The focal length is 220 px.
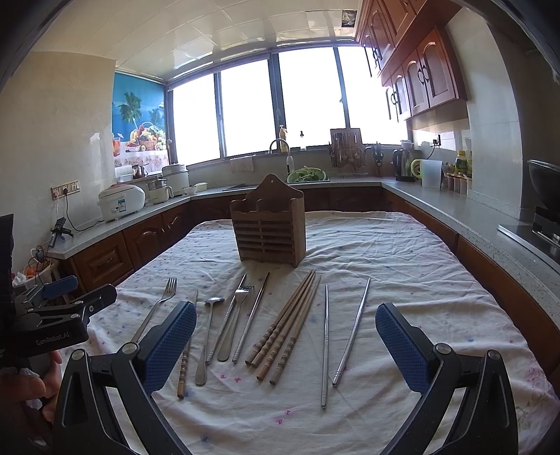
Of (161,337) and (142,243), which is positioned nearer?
(161,337)

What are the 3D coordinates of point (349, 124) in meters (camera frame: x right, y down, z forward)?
(0.631, -1.127, 1.824)

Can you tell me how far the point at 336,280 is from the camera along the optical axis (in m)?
0.374

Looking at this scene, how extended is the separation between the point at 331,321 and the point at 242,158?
193.8 cm

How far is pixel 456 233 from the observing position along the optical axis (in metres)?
0.456

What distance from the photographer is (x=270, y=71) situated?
1751 mm

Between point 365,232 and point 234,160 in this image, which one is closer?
point 365,232

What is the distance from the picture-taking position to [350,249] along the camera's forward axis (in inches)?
19.17

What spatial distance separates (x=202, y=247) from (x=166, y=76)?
258.4 centimetres

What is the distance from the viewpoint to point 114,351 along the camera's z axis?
214 millimetres

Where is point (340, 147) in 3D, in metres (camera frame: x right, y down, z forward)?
(0.453, -0.755, 1.595)

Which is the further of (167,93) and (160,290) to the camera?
(167,93)

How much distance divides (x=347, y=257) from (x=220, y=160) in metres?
2.022

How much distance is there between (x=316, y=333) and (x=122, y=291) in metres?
0.426

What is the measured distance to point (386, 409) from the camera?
0.450 ft

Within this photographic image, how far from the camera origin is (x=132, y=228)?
102.5 centimetres

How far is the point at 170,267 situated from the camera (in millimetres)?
486

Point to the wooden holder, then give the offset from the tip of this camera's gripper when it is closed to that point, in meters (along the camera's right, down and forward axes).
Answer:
(269, 227), offset (-0.032, -0.062, 0.305)
